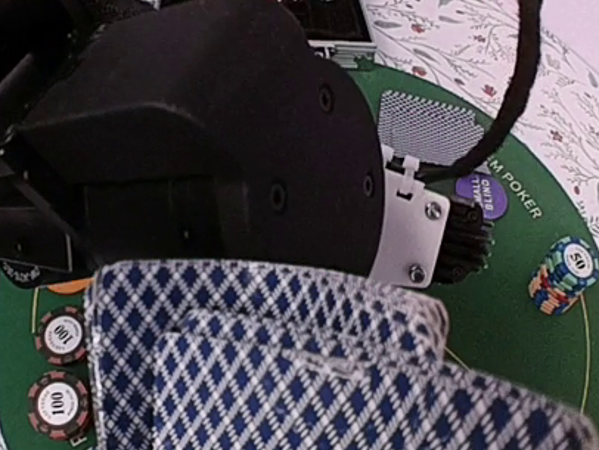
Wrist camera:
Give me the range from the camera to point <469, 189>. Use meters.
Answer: ~0.395 meters
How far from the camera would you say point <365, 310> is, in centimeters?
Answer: ~6.2 centimeters
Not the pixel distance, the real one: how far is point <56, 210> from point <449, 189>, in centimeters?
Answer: ~34.1 centimeters
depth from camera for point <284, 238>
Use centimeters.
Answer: ~9.1 centimeters
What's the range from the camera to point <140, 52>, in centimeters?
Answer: ~8.8 centimeters
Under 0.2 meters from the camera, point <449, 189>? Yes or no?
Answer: no
